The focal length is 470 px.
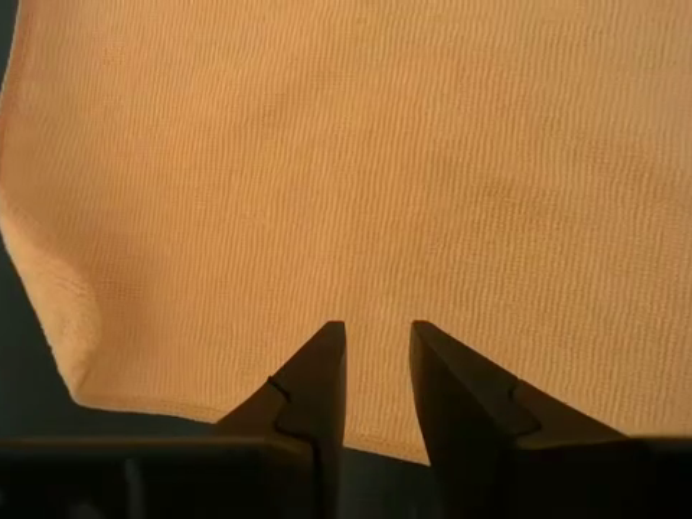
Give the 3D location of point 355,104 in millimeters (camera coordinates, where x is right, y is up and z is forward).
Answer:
(3, 56, 168)

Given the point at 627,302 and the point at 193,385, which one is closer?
the point at 627,302

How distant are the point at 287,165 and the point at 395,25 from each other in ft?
0.205

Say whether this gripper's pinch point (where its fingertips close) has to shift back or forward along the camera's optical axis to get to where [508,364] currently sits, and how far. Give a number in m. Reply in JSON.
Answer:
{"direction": "forward", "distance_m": 0.048}

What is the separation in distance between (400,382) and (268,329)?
5.2 cm

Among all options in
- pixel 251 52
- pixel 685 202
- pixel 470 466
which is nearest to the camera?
pixel 470 466

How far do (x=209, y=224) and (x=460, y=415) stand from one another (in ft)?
0.430

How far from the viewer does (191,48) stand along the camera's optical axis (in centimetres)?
18.1

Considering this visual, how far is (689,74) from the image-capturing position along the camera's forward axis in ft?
0.481

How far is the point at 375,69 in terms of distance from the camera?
0.547ft

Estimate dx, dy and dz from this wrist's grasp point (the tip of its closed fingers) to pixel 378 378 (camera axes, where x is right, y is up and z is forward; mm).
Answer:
(3, -22, 56)

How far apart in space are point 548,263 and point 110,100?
0.586 ft

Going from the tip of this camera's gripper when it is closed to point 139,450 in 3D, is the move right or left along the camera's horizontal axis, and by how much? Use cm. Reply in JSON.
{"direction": "left", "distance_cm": 2.3}

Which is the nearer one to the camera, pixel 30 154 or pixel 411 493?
pixel 411 493

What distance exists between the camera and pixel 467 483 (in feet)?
0.237

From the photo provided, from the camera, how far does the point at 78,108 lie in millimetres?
190

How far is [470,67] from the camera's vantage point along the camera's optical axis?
0.160 meters

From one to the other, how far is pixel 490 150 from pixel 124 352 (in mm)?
157

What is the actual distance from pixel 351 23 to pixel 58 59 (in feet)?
0.410

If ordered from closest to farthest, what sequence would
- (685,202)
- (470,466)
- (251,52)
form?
1. (470,466)
2. (685,202)
3. (251,52)

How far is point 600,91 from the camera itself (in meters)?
0.152

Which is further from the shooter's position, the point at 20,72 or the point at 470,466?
the point at 20,72

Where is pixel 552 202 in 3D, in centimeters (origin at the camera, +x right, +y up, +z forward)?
(6.8, 1.9, 15.4)

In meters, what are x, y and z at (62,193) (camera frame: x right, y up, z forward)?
(-0.117, 0.027, 0.190)

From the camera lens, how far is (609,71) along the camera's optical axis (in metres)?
0.151

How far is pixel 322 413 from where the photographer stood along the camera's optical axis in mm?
64

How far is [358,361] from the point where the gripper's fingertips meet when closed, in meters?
0.060
